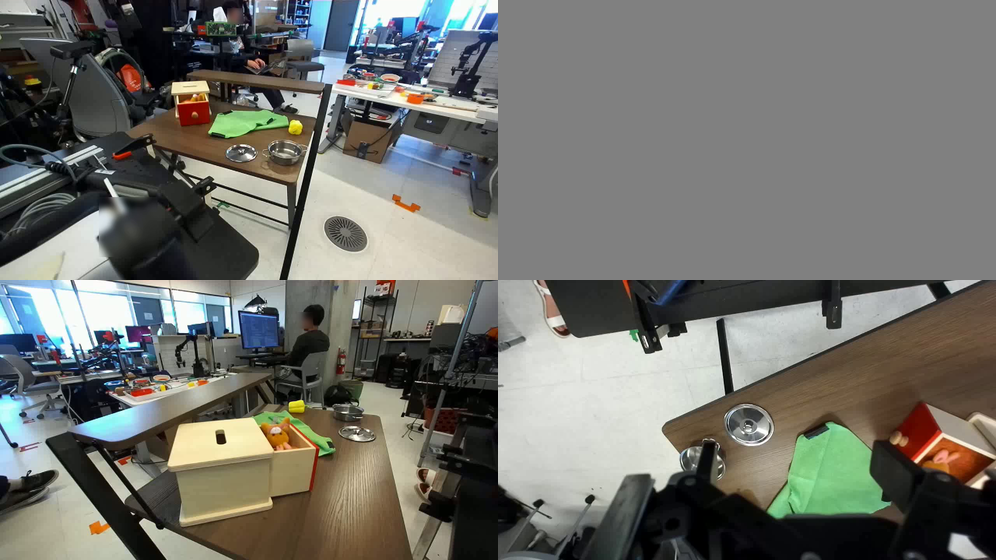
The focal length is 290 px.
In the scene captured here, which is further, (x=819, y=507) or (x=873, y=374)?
(x=819, y=507)

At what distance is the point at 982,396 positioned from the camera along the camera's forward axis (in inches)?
17.76

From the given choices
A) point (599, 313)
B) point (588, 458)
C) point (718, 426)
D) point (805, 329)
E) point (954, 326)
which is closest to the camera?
point (954, 326)

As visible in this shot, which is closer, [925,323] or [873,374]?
[925,323]

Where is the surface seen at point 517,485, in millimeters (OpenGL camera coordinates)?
(-1732, -485, -2143)

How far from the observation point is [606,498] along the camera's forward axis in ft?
6.641

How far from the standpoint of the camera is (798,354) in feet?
3.848

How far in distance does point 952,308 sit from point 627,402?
142.5 cm

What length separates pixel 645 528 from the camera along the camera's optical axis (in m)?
0.094

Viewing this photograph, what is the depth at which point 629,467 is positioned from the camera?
178.8cm

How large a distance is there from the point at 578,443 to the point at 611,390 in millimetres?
519

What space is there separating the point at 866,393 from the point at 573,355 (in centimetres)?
141.1

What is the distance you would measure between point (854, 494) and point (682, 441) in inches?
15.35

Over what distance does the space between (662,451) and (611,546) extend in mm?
1640

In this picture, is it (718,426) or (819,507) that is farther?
(819,507)

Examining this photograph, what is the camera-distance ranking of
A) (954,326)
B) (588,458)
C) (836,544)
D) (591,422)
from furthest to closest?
(588,458), (591,422), (954,326), (836,544)

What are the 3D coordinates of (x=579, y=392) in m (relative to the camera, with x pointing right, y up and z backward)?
(-0.892, 0.154, -1.514)

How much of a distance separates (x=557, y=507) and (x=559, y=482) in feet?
1.147

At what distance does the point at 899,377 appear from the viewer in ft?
1.511

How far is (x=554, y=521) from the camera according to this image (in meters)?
2.354

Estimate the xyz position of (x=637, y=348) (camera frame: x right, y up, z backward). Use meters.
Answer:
(-0.503, 0.335, -1.301)

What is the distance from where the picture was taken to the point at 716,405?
55.8 centimetres

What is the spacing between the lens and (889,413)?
19.60 inches
